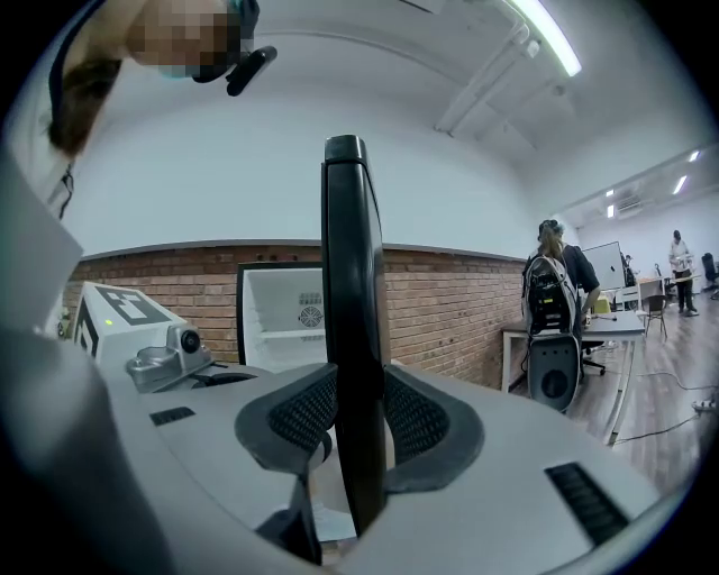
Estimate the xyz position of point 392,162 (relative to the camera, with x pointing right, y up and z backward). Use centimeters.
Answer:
(21.3, 83.7, -103.7)

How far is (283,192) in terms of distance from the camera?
31.24 inches

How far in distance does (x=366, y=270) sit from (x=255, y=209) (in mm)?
904

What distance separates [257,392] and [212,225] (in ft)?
3.215

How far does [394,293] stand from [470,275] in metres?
0.721

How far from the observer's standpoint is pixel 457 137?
4.592ft

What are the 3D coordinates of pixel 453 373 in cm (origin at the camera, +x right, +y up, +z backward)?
(65.9, -66.3, -105.8)

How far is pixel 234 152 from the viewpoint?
0.728 m

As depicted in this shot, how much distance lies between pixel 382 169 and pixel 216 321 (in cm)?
134.1

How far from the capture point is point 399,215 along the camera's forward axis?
0.980 m

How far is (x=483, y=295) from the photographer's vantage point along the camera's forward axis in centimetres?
125.9

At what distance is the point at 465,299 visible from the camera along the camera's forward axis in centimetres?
119.0

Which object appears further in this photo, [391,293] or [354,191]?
[391,293]

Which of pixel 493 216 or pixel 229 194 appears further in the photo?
pixel 493 216

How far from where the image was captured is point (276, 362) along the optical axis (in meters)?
0.594

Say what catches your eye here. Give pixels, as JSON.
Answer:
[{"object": "backpack", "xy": [556, 285]}]

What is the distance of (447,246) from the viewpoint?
106.0 cm

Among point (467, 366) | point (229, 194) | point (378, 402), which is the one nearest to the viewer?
point (378, 402)
